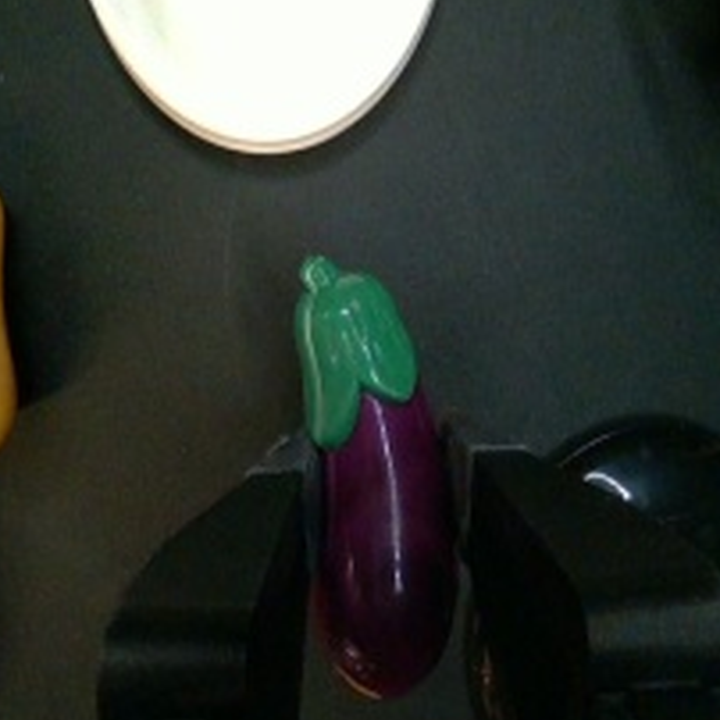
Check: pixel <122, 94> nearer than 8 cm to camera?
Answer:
No
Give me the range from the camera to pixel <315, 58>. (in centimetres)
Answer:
Around 17.2 cm.
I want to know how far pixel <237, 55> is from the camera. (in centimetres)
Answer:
I'd estimate 17.2 cm.
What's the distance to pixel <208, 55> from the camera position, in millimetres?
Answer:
That's 172 mm.
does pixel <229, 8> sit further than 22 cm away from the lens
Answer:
No
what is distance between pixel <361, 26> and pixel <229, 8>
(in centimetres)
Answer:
Around 4.0 cm.
